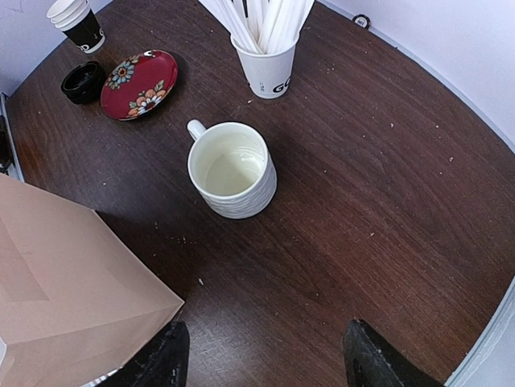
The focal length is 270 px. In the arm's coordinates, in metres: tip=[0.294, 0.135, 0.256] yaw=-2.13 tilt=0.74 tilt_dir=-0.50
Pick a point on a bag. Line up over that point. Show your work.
Bag: pixel (81, 302)
Going straight down, the gripper lands at: (277, 297)
Offset right in the picture ≈ -0.141 m
Offset up in the picture ≈ -0.003 m
Picture right, in the arm's axes = (cos(yaw), sin(yaw)) = (cos(-2.13), sin(-2.13)) = (-0.531, -0.848)
Picture up, in the arm's axes = (-sin(yaw), cos(yaw)) = (0.848, -0.531)
Move = offset right · picture right + offset up · picture up = -0.141 · (-0.531, -0.848) + (-0.003) · (0.848, -0.531) = (0.072, 0.121) m
Target = tip + move = (0.294, 0.135) + (0.072, 0.121) = (0.366, 0.256) m
Distance to move = √(0.072² + 0.121²) = 0.141 m
Lined up before moving (within 0.02 m)? 0.141 ≥ 0.02, so no
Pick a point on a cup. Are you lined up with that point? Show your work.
Cup: pixel (231, 169)
Going straight down, the gripper lands at: (277, 297)
Offset right in the picture ≈ -0.056 m
Offset up in the picture ≈ 0.164 m
Picture right, in the arm's axes = (cos(yaw), sin(yaw)) = (cos(-2.13), sin(-2.13)) = (-0.531, -0.848)
Picture up, in the arm's axes = (-sin(yaw), cos(yaw)) = (0.848, -0.531)
Move = offset right · picture right + offset up · picture up = -0.056 · (-0.531, -0.848) + 0.164 · (0.848, -0.531) = (0.169, -0.040) m
Target = tip + move = (0.294, 0.135) + (0.169, -0.040) = (0.463, 0.095) m
Distance to move = √(0.169² + (-0.040)²) = 0.174 m
Lined up (within 0.02 m)? 0.174 ≥ 0.02, so no
